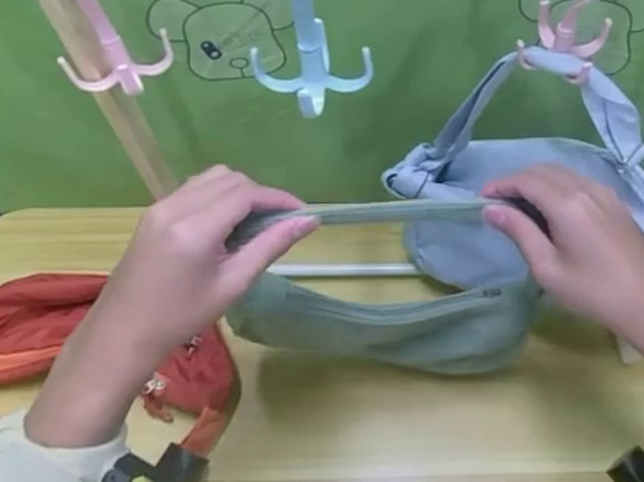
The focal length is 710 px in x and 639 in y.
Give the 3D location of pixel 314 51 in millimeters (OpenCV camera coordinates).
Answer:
(-6, -138, 460)

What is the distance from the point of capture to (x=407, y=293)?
0.749 metres

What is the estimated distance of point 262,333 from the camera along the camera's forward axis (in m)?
0.596

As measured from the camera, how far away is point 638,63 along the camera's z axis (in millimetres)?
591

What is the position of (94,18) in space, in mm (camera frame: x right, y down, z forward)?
(-138, -151, 442)

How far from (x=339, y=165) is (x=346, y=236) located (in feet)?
0.292

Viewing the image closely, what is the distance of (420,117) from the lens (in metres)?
0.709

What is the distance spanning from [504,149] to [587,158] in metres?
0.077

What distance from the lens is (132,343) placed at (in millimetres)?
407

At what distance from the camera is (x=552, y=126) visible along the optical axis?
2.333ft

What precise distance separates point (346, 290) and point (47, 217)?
13.61 inches

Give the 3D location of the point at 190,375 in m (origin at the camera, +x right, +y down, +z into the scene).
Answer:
(-0.112, 0.128, 0.689)

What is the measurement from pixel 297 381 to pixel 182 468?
0.911ft

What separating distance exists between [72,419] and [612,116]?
37.7cm

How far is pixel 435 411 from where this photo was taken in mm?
682

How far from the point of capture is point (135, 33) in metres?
0.601

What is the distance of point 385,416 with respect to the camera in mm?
688
